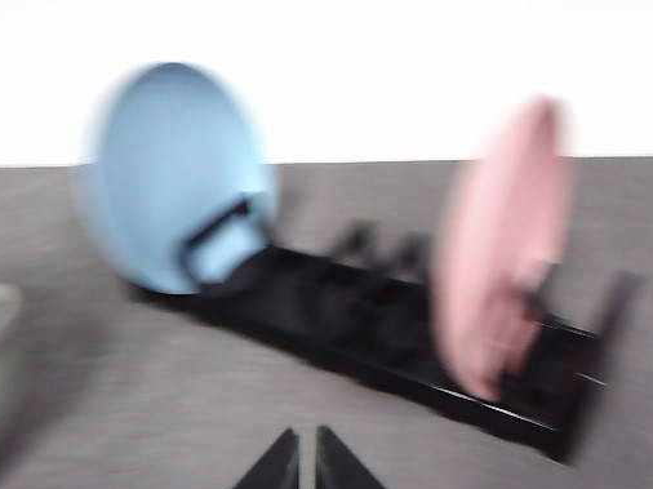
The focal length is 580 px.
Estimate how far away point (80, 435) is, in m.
0.422
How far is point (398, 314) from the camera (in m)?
0.468
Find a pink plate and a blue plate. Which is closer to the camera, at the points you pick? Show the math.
Pink plate: at (510, 241), depth ≈ 41.7 cm
Blue plate: at (178, 161), depth ≈ 53.5 cm
Depths: 41.7 < 53.5
Answer: pink plate
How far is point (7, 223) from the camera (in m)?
0.680
